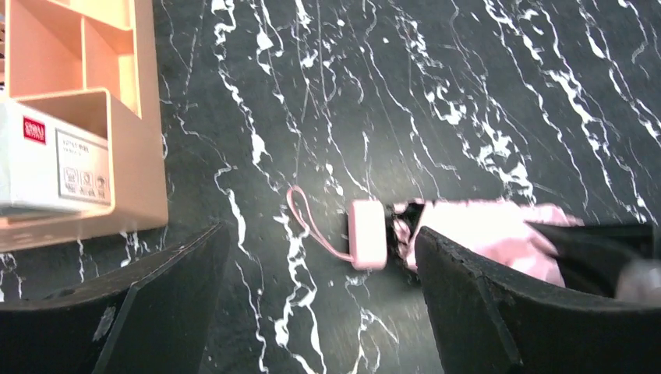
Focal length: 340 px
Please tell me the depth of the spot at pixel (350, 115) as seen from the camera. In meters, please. About 0.321 m
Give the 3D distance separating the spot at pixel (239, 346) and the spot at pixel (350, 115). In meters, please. About 0.225 m
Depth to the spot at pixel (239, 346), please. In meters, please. About 0.276 m
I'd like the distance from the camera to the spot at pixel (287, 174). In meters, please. About 0.306 m
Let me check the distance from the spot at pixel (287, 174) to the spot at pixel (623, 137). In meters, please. About 0.340 m
